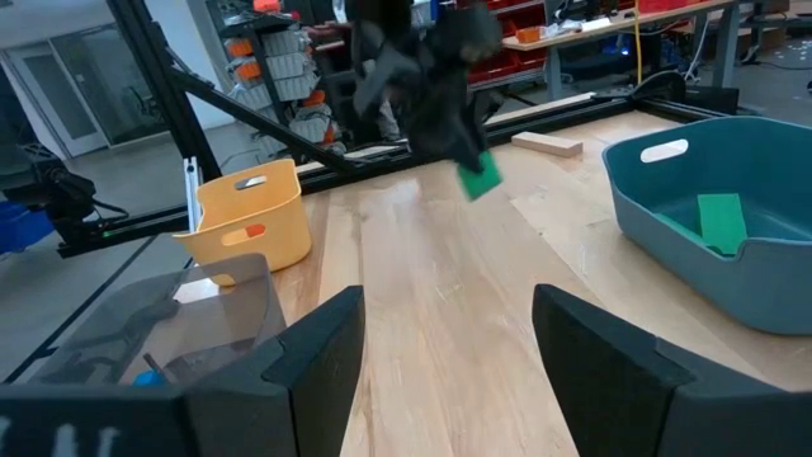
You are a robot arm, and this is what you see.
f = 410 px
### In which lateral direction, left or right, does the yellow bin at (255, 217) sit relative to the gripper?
Left.

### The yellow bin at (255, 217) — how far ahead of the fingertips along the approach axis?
Roughly 30.9 centimeters.

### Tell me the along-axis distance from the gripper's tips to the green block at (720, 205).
Roughly 24.1 centimeters.

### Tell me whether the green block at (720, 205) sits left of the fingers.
Nope.

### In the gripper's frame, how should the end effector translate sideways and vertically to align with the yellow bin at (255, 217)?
Left by 17.0 centimeters / down by 8.3 centimeters.

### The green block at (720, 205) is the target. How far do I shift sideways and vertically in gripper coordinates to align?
Right by 26.0 centimeters / down by 4.8 centimeters.

